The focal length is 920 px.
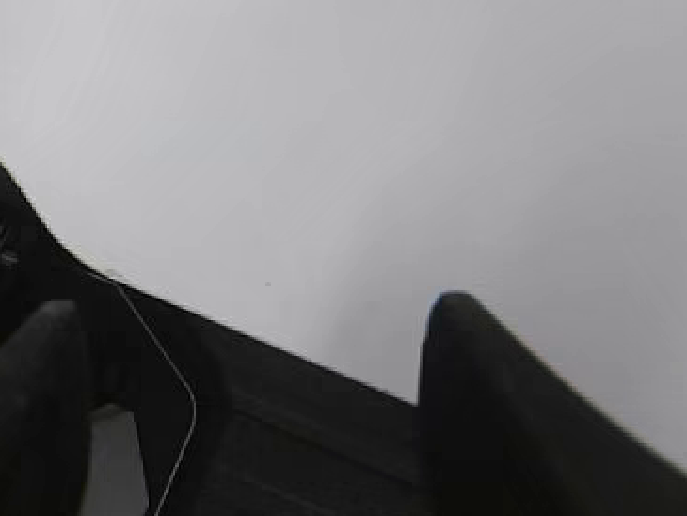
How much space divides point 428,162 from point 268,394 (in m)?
0.729

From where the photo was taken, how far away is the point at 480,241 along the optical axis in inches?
11.12

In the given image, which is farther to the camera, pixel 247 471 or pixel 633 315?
pixel 247 471

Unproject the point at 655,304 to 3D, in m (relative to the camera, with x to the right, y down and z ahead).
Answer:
(0.092, 0.013, 0.287)

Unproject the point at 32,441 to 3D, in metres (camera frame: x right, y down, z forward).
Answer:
(-0.032, 0.019, 0.094)

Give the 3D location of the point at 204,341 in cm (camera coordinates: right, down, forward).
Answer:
(-14.7, 8.9, 97.9)

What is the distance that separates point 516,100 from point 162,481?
2.182 feet

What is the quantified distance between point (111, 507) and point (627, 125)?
60.4cm

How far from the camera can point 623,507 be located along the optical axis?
0.078 meters

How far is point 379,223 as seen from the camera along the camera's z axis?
11.02 inches

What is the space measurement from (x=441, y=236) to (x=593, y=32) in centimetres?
7.6

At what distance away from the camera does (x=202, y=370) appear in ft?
3.068

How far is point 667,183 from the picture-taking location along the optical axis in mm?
285

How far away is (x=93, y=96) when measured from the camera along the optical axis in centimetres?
27.2

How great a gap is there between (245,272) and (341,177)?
0.041m

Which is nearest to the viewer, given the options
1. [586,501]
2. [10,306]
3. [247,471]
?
[586,501]

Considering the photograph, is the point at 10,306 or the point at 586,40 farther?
the point at 10,306

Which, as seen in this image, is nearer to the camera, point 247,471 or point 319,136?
point 319,136

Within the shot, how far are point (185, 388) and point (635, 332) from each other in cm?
63.2

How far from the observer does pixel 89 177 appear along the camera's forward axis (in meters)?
0.273

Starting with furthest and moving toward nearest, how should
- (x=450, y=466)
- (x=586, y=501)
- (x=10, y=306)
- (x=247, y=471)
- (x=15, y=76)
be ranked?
1. (x=247, y=471)
2. (x=10, y=306)
3. (x=15, y=76)
4. (x=450, y=466)
5. (x=586, y=501)

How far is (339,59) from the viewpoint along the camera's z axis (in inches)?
10.88

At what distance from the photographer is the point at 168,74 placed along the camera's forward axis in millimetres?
273
